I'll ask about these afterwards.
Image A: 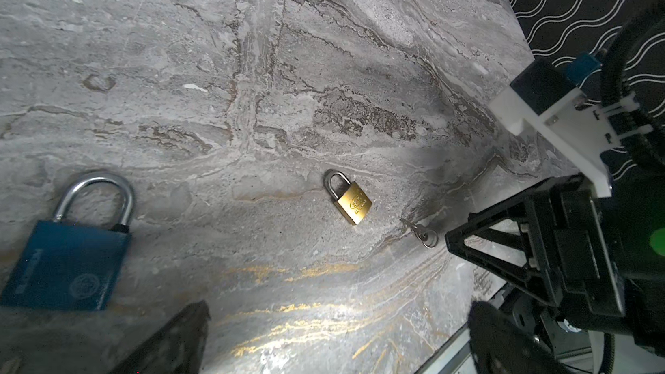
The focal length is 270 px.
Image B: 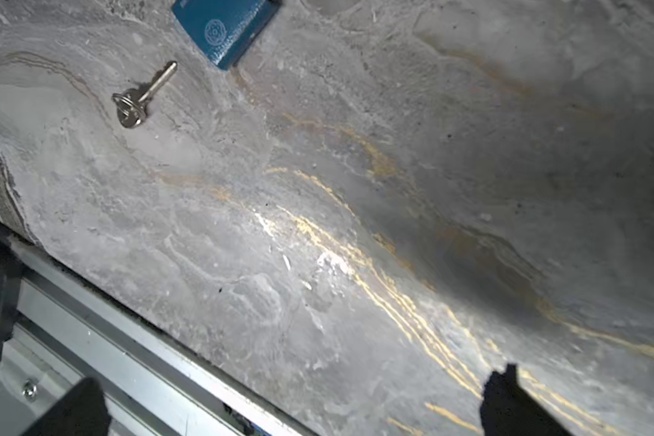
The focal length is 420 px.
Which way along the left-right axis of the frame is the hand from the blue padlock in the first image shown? right
